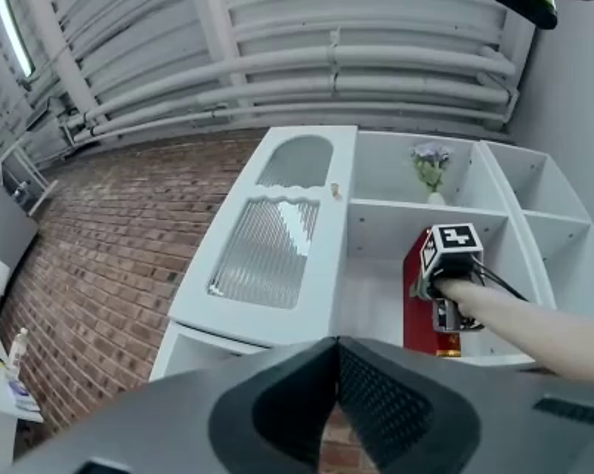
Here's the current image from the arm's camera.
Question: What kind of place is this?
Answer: A room with a brick wall and exposed white pipes overhead.

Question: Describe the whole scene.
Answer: A white cabinet with a ribbed glass door and open shelves stands against a brick wall, with white pipes running along above it. A person's arm reaches in from the right with a device carrying a black-and-white marker, next to a red object in the cabinet. A vase of pale flowers sits on an upper shelf, and dark gripper jaws fill the bottom of the view.

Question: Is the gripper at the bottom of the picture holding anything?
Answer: No, nothing can be seen held between the dark jaws at the bottom of the picture.

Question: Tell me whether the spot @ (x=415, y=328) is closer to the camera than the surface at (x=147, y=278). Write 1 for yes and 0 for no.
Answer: 1

